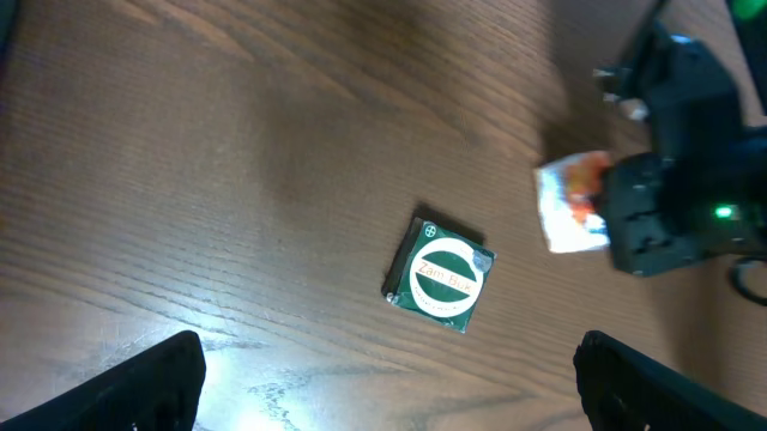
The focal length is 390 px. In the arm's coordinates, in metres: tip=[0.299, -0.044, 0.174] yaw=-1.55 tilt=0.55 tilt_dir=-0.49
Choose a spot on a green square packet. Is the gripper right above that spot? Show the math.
Green square packet: at (444, 263)
Spot straight below the gripper: (308, 269)
Offset right in the picture ≈ 0.089 m
Offset up in the picture ≈ 0.005 m
Picture right, in the arm's axes = (cos(yaw), sin(yaw)) = (cos(-1.55), sin(-1.55)) = (0.021, -1.000)
Picture up, in the arm's axes = (-sin(yaw), cos(yaw)) = (1.000, 0.021)
Move = offset right * picture right + offset up * picture up = 0.089 * (0.021, -1.000) + 0.005 * (1.000, 0.021) = (0.007, -0.089) m
Target = tip + move = (0.299, -0.044) + (0.007, -0.089) = (0.306, -0.133) m
Distance to move = sqrt(0.007^2 + (-0.089)^2) = 0.089 m
Lined up (within 0.02 m)? 0.089 >= 0.02, so no
